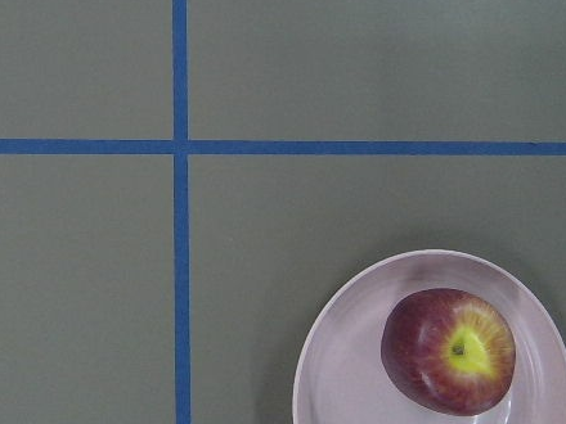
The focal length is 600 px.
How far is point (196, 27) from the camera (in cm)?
42.4
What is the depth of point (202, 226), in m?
0.411
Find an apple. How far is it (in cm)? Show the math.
Position in the image: (447, 344)
Edges: (434, 409), (463, 290)
Span in pixels = √((463 - 434)² + (409 - 290)²) = 122 px
Real span ≈ 7.5 cm
Depth = focal length × real span / span in pixels = 600 × 7.5 / 122 = 36.9 cm
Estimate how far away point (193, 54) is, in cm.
42.2
